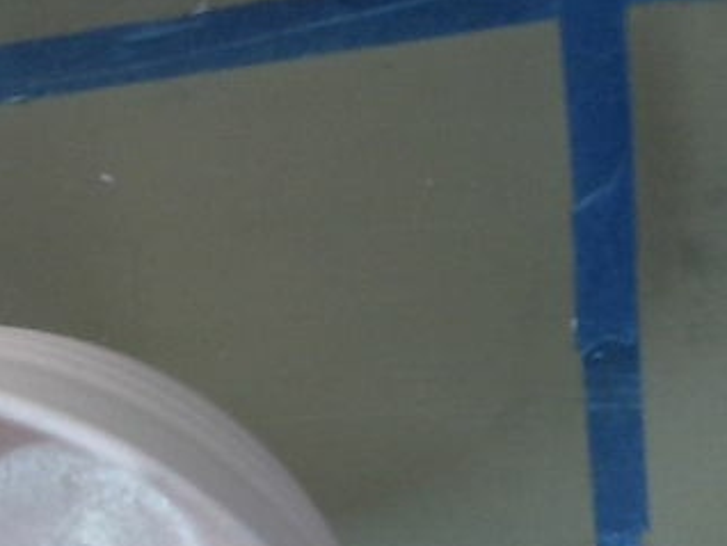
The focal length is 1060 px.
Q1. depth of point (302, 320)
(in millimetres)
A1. 193 millimetres

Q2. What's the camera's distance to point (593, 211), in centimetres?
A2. 18.1 centimetres

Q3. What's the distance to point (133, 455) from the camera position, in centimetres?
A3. 12.5 centimetres

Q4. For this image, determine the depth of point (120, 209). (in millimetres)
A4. 189 millimetres

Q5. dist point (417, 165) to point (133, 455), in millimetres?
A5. 78 millimetres

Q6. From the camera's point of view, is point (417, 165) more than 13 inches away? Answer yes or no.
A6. no

